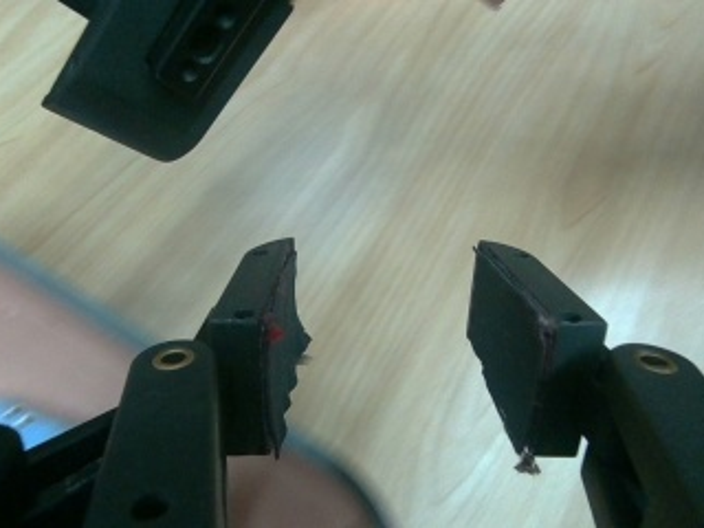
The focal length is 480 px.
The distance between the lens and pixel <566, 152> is 26.8 centimetres.
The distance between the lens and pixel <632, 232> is 24.8 centimetres.
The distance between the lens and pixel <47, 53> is 28.6 centimetres.
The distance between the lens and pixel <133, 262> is 23.1 centimetres.
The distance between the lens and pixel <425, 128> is 27.1 centimetres.
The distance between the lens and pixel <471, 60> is 29.4 centimetres.
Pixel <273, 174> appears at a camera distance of 25.5 centimetres.
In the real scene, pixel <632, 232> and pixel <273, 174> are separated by 18.9 centimetres, point to point.
